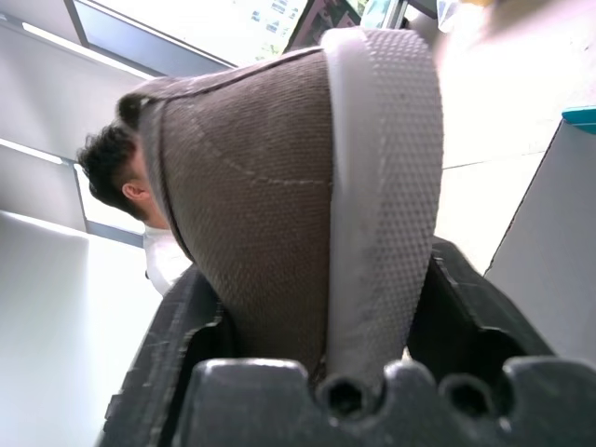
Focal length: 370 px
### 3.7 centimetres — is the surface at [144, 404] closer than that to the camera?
No.

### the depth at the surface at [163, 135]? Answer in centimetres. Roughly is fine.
Approx. 6 centimetres.

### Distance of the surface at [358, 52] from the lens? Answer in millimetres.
Approx. 62 millimetres.

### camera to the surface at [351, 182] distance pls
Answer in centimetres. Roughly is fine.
Approx. 6 centimetres.

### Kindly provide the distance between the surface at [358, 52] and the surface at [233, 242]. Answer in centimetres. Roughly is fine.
Approx. 4 centimetres.

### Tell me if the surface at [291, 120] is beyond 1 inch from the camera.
Yes.

